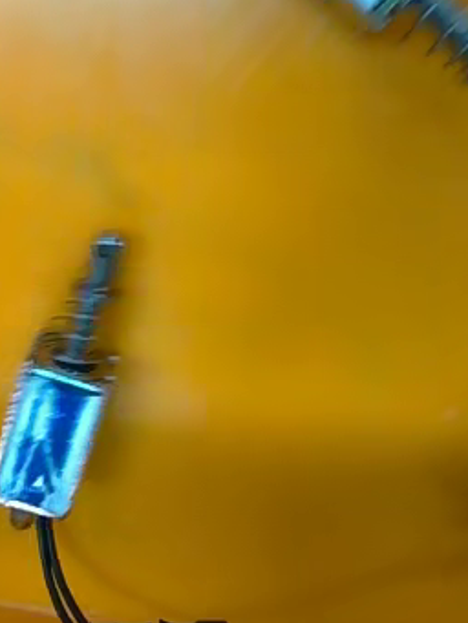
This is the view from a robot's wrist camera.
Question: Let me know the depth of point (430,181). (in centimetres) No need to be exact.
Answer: Approx. 11 centimetres

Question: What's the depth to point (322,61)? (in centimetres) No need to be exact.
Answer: Approx. 11 centimetres

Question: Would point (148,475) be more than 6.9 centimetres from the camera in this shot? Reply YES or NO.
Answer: YES

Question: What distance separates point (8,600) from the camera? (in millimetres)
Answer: Approx. 156 millimetres

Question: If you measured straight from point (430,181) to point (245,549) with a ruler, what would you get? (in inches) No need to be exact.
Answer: Approx. 3 inches

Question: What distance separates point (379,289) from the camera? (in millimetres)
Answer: Approx. 120 millimetres

